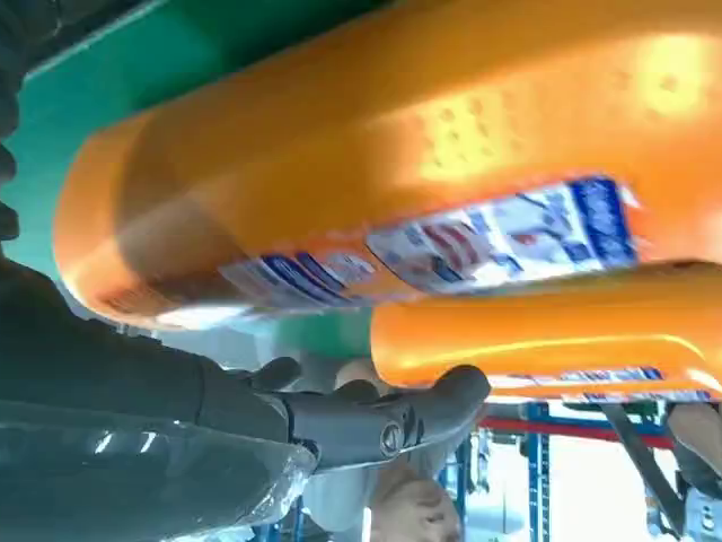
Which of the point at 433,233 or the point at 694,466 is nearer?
the point at 433,233

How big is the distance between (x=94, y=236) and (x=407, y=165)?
10.9 cm

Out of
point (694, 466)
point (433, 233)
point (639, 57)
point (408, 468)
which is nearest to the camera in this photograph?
point (639, 57)

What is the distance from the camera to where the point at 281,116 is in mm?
110

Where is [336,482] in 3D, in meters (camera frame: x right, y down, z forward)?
(-0.042, 0.364, 0.833)

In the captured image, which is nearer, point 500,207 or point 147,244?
point 500,207

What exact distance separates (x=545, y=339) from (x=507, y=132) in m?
0.209

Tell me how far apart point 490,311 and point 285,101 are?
0.707 feet

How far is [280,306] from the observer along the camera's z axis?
5.90 inches

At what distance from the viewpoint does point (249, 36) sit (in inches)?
5.60

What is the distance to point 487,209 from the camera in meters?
0.096

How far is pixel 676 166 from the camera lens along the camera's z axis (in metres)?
0.081

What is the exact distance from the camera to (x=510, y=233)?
10.0cm

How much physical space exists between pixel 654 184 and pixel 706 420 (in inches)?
53.78

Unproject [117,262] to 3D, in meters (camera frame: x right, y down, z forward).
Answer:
(-0.076, -0.003, 0.150)

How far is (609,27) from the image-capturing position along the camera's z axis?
75 mm

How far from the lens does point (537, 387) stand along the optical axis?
0.310 meters

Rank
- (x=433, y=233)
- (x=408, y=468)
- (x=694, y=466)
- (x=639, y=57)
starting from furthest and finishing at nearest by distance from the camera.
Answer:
(x=694, y=466) → (x=408, y=468) → (x=433, y=233) → (x=639, y=57)

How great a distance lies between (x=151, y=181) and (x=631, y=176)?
0.117m

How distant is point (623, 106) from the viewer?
0.079 meters

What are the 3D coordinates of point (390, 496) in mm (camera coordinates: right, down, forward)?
(52, 400, 860)
